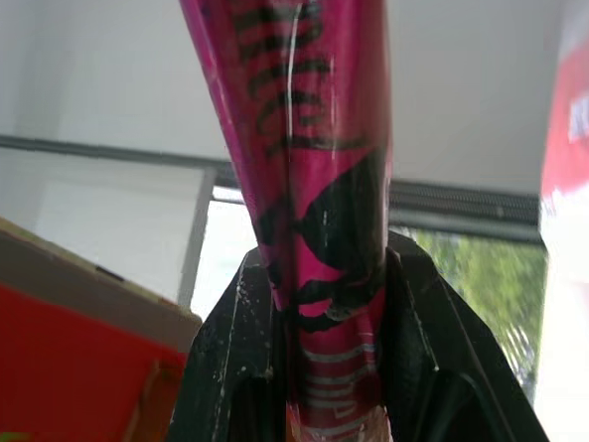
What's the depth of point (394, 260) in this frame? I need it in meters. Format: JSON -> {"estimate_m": 0.071}
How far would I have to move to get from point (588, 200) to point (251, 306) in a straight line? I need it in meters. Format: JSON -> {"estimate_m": 0.294}
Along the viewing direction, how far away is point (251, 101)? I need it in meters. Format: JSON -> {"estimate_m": 0.055}
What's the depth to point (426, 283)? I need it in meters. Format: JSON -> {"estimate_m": 0.065}
